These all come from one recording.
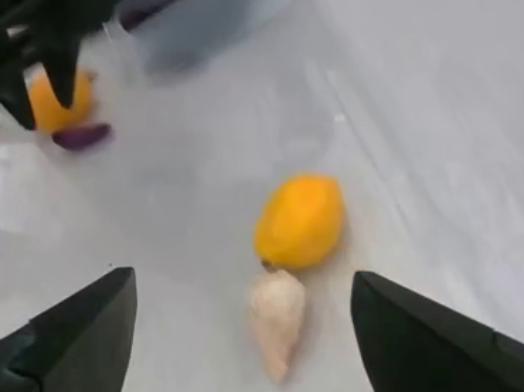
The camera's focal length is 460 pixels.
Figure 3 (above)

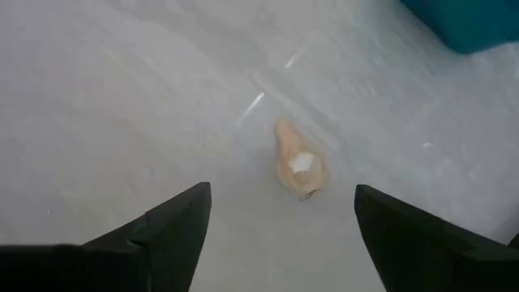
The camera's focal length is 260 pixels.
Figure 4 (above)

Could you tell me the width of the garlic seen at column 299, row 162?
38 mm.
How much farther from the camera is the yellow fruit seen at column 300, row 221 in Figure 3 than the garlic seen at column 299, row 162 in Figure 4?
40 mm.
